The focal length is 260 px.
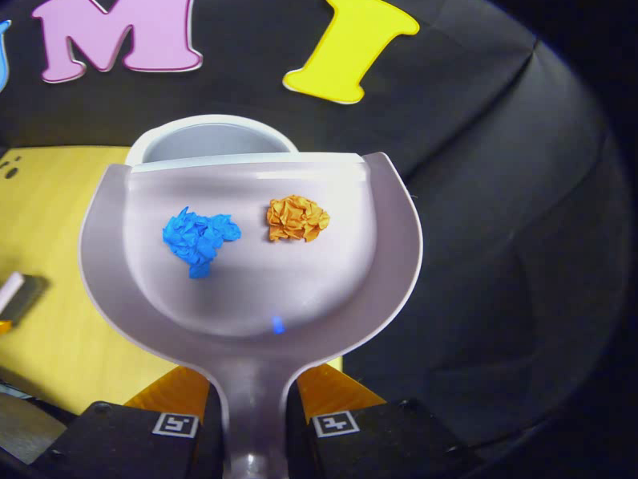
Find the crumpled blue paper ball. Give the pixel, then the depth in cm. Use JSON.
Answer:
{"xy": [200, 237], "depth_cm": 15.5}

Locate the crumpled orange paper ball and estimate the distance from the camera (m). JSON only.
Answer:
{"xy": [296, 218], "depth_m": 0.168}

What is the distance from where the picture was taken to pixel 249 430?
73 mm

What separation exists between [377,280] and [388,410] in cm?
9.8

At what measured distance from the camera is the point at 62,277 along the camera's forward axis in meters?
0.279

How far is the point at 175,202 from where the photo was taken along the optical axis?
0.528 ft

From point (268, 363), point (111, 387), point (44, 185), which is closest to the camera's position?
point (268, 363)

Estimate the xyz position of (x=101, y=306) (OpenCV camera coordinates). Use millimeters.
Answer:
(-107, 41, 90)

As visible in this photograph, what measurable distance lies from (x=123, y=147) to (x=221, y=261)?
0.513 meters

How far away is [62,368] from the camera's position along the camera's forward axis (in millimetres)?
207

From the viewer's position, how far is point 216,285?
0.152 meters

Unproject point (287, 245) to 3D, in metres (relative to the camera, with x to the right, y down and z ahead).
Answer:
(-0.021, 0.004, 0.171)

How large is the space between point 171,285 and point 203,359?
2.51 inches

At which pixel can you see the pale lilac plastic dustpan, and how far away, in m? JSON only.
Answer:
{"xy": [250, 265], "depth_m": 0.162}

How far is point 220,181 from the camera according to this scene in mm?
167

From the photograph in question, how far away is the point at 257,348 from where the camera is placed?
0.131m

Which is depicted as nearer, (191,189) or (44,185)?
(191,189)

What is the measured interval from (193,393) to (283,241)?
0.392ft

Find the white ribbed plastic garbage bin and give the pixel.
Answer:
(210,140)

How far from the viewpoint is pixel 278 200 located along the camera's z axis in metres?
0.172

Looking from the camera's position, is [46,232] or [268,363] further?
[46,232]
